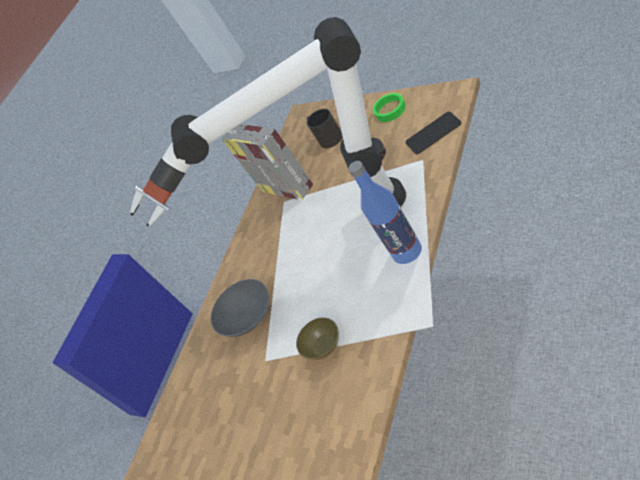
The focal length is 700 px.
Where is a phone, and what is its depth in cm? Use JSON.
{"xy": [433, 132], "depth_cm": 184.1}
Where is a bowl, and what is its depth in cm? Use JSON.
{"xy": [240, 308], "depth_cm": 177.2}
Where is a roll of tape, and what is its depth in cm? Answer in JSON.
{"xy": [387, 100], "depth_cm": 201.1}
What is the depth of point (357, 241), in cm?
173.2
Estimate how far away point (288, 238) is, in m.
1.85
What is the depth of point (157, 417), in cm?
168.0
